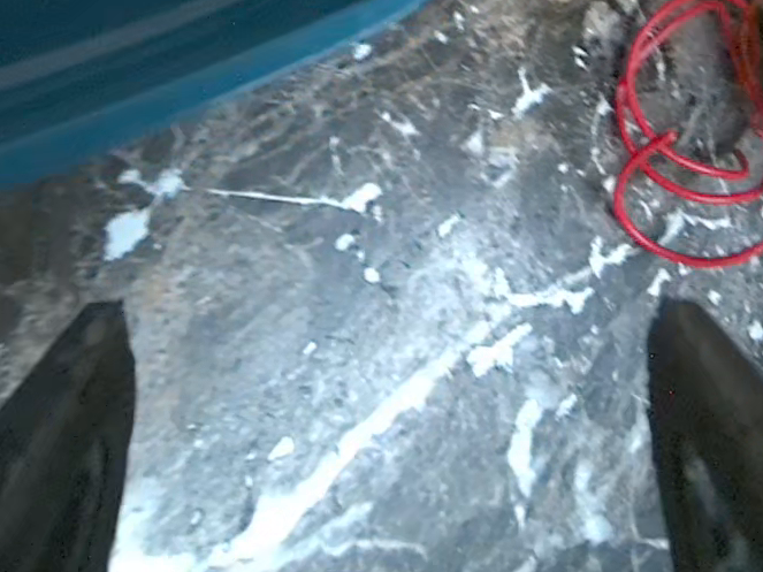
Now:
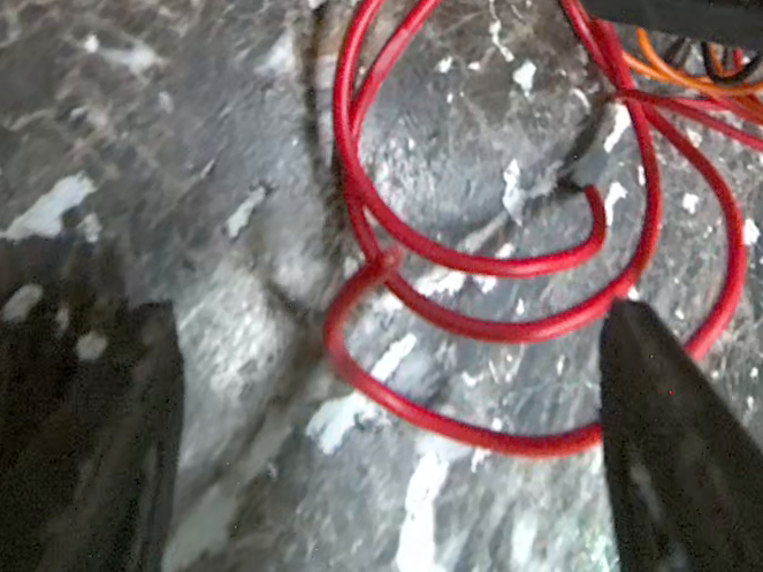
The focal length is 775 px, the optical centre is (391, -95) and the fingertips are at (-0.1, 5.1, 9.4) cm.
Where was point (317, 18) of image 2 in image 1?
[495, 125]
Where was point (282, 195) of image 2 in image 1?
[468, 221]
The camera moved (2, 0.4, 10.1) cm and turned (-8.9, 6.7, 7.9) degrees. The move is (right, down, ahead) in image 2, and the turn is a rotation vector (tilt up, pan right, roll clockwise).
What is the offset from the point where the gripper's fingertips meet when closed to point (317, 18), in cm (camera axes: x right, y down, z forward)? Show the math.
In image 1: (495, 125)
Lens distortion: small
With the camera's turn undone = (495, 125) rotated by (8.9, -6.7, -7.9) degrees = (422, -11)
Parallax in x = 422 - 317 = 105 px
Pixels from centre = 422 - 391 = 31 px
Depth = (focal length · move right - pixels from centre · move ahead) / parallax = (775 · 2 - 31 · 10.1) / 105 = (1550 - 313.1) / 105 = 1236.9 / 105 = 11.8 cm
Right of the camera = (x - centre x) · depth / focal length = (317 - 391) · 11.8 / 775 = -1.1 cm
Down from the camera = (y - centre y) · depth / focal length = (18 - (-95)) · 11.8 / 775 = 1.7 cm
From the fingertips = (right, down, depth) - fingertips = (-1.1, 1.7, 11.8) - (-0.1, 5.1, 9.4) = (-1.0, -3.4, 2.4) cm
Is that point where the fingertips would close? no
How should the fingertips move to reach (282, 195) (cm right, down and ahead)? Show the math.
In image 1: (468, 221)
Lens distortion: small
With the camera's turn undone = (468, 221) rotated by (8.9, -6.7, -7.9) degrees = (408, 80)
Parallax in x = 408 - 282 = 126 px
Pixels from centre = 408 - 391 = 17 px
Depth = (focal length · move right - pixels from centre · move ahead) / parallax = (775 · 2 - 17 · 10.1) / 126 = (1550 - 171.7) / 126 = 1378.3 / 126 = 10.9 cm
Right of the camera ≈ -1.5 cm
Down from the camera ≈ 3.9 cm
From the fingertips = (right, down, depth) - fingertips = (-1.5, 3.9, 10.9) - (-0.1, 5.1, 9.4) = (-1.4, -1.2, 1.5) cm
Is that point where the fingertips would close? no
